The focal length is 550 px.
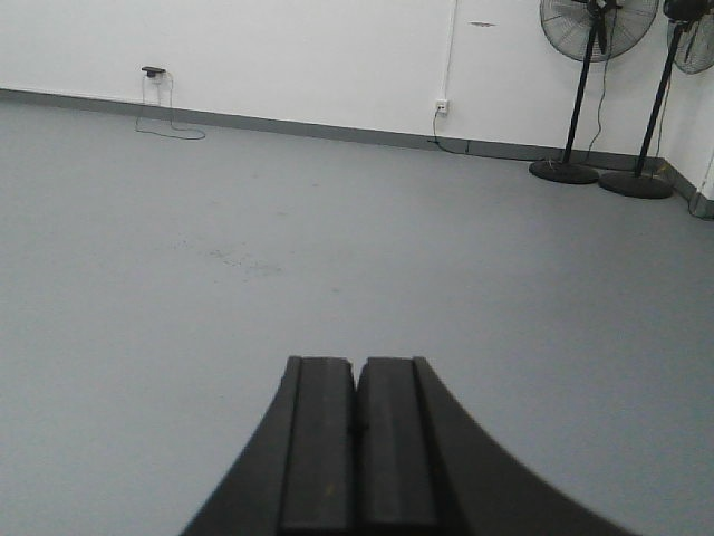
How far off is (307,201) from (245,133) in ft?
4.487

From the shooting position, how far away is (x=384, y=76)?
372.1 centimetres

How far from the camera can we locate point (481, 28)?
3.468 m

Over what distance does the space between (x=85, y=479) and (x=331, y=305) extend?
0.913 m

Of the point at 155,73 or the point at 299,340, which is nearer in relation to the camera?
the point at 299,340

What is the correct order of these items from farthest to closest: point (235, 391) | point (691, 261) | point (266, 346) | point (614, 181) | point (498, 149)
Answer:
point (498, 149)
point (614, 181)
point (691, 261)
point (266, 346)
point (235, 391)

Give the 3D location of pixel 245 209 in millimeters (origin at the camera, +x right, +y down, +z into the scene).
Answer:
(-489, -177, 2659)

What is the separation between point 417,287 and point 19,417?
1286 millimetres

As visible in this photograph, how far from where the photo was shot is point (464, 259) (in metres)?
2.285

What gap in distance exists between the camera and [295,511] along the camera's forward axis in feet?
0.291

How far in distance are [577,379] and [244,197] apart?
70.81 inches

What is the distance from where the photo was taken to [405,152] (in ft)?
12.168

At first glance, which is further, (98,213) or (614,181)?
(614,181)

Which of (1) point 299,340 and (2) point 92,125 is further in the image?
(2) point 92,125

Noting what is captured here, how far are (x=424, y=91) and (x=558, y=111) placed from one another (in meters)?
0.865

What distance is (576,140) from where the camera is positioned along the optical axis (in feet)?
11.661

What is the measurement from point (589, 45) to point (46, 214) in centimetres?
300.2

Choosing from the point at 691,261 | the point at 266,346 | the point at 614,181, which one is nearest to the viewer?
the point at 266,346

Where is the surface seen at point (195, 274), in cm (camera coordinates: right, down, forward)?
(-56.0, 10.3, 204.8)

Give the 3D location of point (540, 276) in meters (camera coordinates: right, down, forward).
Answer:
(0.763, 0.120, 2.187)

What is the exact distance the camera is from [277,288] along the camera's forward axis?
1.981m

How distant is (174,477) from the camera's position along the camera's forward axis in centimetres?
121.9

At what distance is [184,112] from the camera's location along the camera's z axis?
13.575 ft
